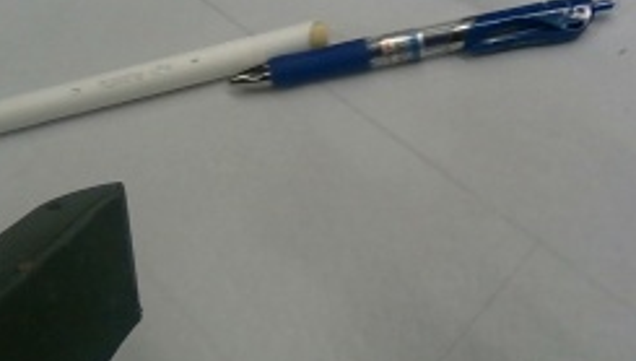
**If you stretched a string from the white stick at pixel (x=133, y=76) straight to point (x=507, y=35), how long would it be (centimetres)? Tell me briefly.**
Around 14.5 cm, point to point.

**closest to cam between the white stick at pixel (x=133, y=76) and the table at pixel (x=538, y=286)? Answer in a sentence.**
The nearer one is the table.

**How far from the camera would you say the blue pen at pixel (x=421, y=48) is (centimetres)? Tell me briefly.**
Depth: 20.8 cm.

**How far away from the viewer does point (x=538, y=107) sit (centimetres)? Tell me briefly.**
Estimated at 19.4 cm.

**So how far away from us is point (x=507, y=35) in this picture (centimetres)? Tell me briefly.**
Approximately 20.5 cm.

